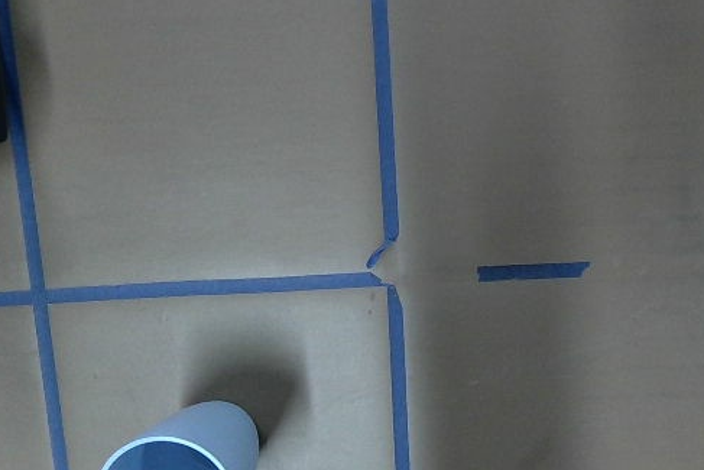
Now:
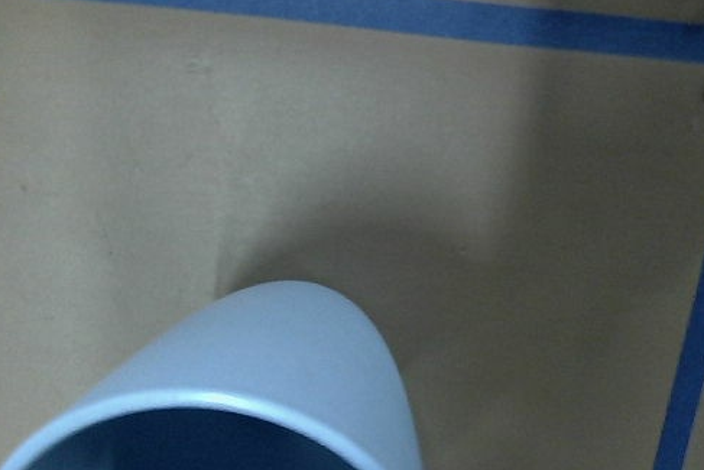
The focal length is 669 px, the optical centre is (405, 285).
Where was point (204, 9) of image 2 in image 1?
[162, 296]
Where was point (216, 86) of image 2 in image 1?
[170, 324]
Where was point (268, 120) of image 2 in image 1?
[193, 335]
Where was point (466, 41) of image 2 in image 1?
[268, 293]
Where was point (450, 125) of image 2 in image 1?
[268, 326]
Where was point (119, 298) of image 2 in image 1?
[139, 419]
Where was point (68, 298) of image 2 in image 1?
[117, 422]
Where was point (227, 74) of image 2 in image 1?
[174, 319]
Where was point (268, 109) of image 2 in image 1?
[192, 330]
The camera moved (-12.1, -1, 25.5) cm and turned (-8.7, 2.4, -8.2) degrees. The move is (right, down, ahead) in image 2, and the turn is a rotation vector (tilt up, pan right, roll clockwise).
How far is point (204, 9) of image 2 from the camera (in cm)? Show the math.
Match in image 1: (162, 296)
Lens distortion: small
With the camera's turn undone = (162, 296) rotated by (8.7, -2.4, 8.2) degrees = (135, 155)
Disparity in y = 155 - 9 = 146 px
Pixels from centre = 155 - 285 = -130 px
Depth = (focal length × move down - pixels from centre × move ahead) / disparity = (669 × (-1) - (-130) × 25.5) / 146 = (-669 - (-3315)) / 146 = 2646 / 146 = 18.1 cm
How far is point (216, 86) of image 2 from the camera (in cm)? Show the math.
Match in image 1: (170, 324)
Lens distortion: small
With the camera's turn undone = (170, 324) rotated by (8.7, -2.4, 8.2) degrees = (141, 185)
Disparity in y = 185 - 86 = 99 px
Pixels from centre = 185 - 285 = -100 px
Depth = (focal length × move down - pixels from centre × move ahead) / disparity = (669 × (-1) - (-100) × 25.5) / 99 = (-669 - (-2550)) / 99 = 1881 / 99 = 19.0 cm
